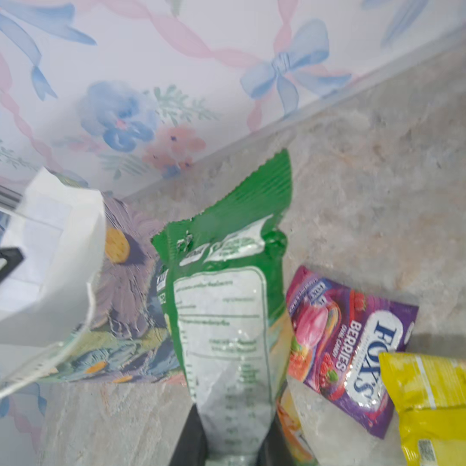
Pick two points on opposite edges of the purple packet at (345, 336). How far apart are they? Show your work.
Physical span: about 11.8 cm
Edges: (325, 396), (361, 293)
Span in the image = sqrt((361 - 325)^2 + (396 - 293)^2) = 109 px
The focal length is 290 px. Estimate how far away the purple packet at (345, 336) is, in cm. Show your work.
Distance = focal length * physical span / span in the image = 290 * 11.8 / 109 = 31.4 cm
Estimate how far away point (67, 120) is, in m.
0.536
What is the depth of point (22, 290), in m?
0.340
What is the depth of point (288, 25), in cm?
40.5
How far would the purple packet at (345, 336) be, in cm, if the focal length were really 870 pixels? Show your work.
Distance = focal length * physical span / span in the image = 870 * 11.8 / 109 = 94.2 cm
